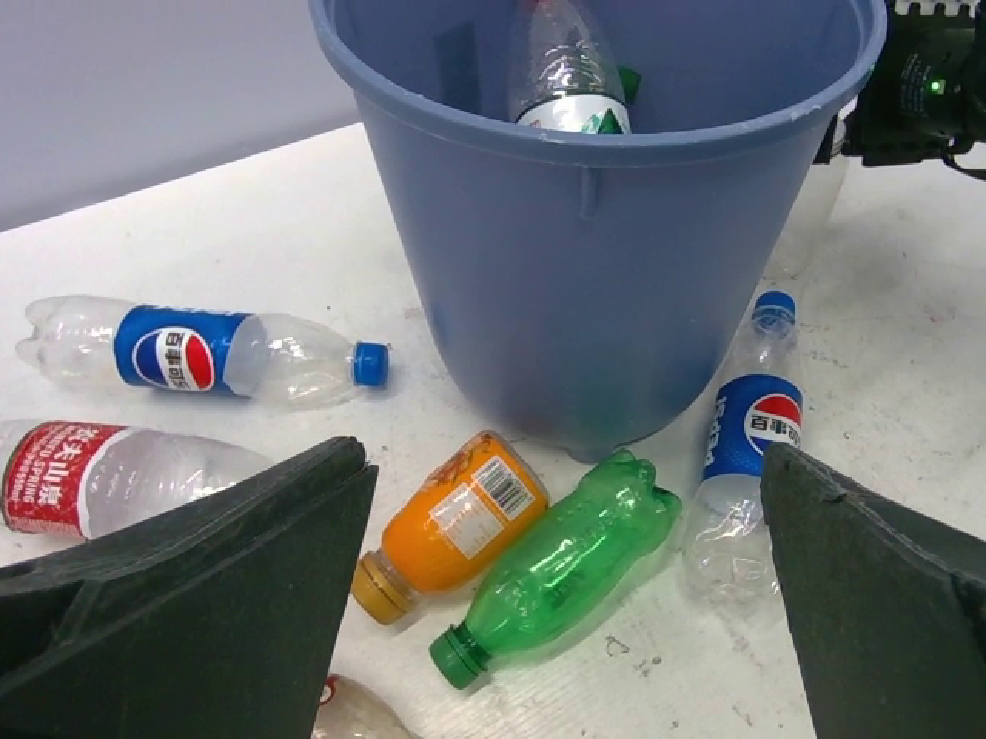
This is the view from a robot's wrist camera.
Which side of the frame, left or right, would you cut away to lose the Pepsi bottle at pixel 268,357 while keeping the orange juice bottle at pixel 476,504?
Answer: Left.
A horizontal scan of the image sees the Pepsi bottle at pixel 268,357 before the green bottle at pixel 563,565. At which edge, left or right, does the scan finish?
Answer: Right.
